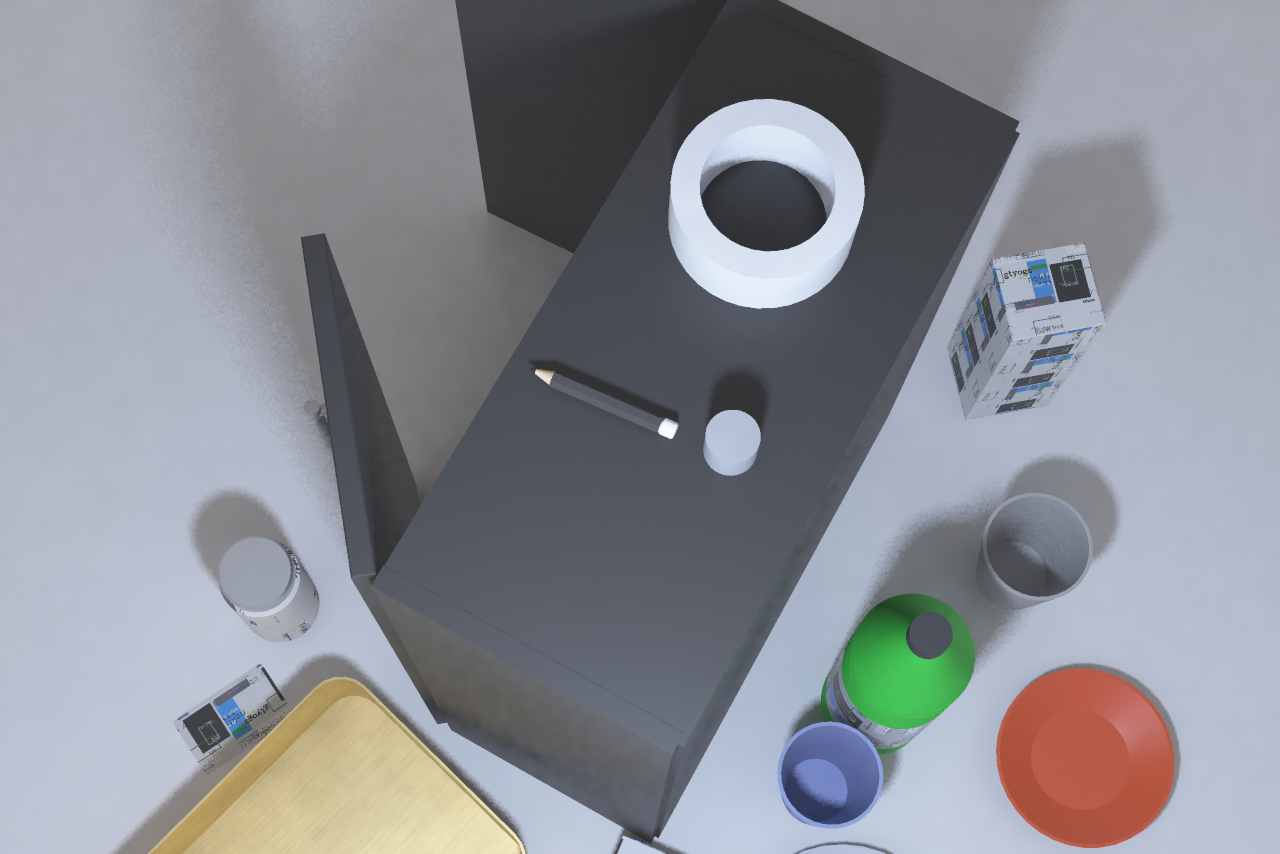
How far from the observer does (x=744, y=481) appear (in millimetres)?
1121

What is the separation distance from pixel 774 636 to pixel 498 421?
614mm

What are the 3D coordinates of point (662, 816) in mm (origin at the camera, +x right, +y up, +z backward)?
(16, -284, -1462)

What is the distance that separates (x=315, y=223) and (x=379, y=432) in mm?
491

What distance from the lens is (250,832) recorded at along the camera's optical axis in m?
1.629

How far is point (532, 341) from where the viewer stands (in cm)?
114.2

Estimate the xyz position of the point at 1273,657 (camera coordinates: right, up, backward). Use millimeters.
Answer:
(532, -193, -1685)

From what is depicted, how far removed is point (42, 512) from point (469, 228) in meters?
0.441

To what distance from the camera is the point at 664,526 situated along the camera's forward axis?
111.3cm

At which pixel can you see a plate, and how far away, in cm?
[1085,758], 165.5 cm

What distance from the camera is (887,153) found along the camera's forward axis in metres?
1.178

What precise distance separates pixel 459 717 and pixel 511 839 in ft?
0.537

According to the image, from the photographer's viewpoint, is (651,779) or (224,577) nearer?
(651,779)

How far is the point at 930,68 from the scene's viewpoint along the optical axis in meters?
1.834

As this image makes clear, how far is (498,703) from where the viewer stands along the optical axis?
1.294 meters

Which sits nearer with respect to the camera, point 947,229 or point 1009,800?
point 947,229

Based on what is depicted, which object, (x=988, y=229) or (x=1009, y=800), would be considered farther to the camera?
(x=988, y=229)

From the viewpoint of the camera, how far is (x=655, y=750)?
109.7 centimetres

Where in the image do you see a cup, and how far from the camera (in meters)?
(829, 775), 1.648 meters
